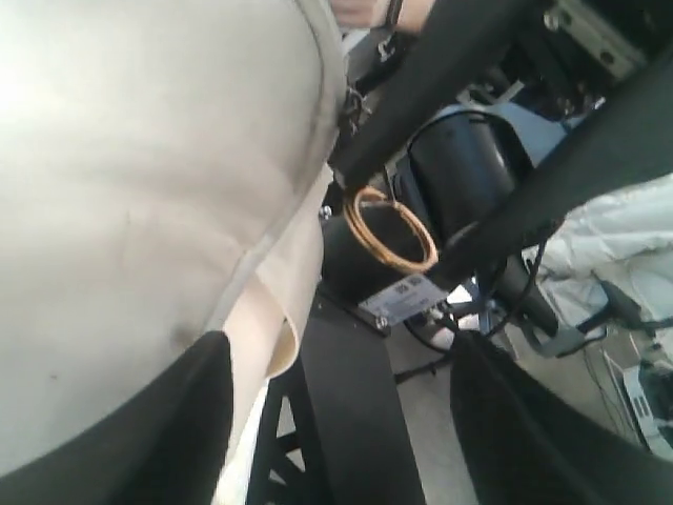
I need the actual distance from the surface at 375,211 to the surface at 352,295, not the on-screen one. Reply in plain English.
Straight-line distance, the surface at 375,211 to the surface at 352,295: 6.8 cm.
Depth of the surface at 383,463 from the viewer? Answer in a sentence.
Along the camera's viewing axis, the surface at 383,463 is 34.3 cm out.
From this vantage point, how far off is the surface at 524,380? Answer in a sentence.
The depth at the surface at 524,380 is 9.2 cm.
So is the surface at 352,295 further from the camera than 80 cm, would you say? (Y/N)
N.
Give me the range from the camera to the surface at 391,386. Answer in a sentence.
The picture puts the surface at 391,386 at a depth of 38.5 cm.
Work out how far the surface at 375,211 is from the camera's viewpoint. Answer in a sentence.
The distance from the camera to the surface at 375,211 comes out to 35.4 cm.
